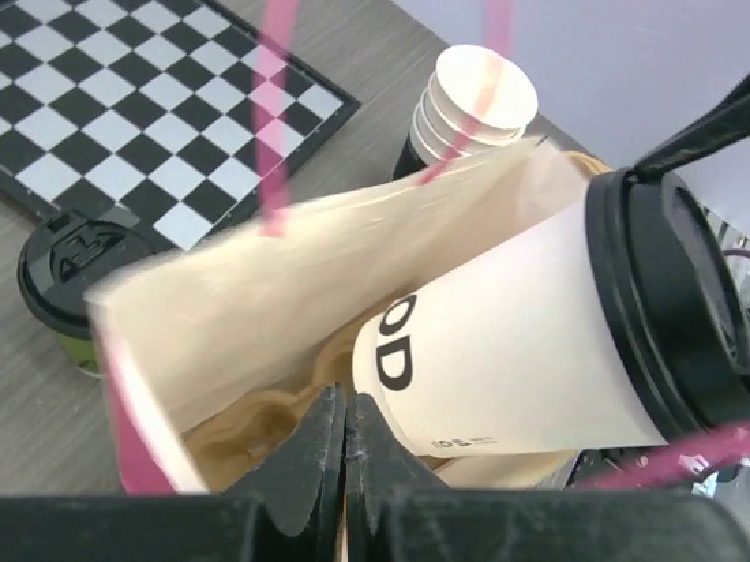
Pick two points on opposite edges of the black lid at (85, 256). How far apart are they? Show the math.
True size: about 8.5 cm
Edges: (34, 314), (127, 210)
Size in pixels = sqrt((127 - 34)^2 + (314 - 210)^2) = 140 px
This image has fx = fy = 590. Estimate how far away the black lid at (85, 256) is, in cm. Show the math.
Distance = focal length * true size / size in pixels = 590 * 8.5 / 140 = 35.8 cm
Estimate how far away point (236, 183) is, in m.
0.526
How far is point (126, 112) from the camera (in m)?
0.524
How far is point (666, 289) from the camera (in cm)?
14.8
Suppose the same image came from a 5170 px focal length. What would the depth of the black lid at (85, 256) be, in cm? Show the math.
Distance = focal length * true size / size in pixels = 5170 * 8.5 / 140 = 313.9 cm
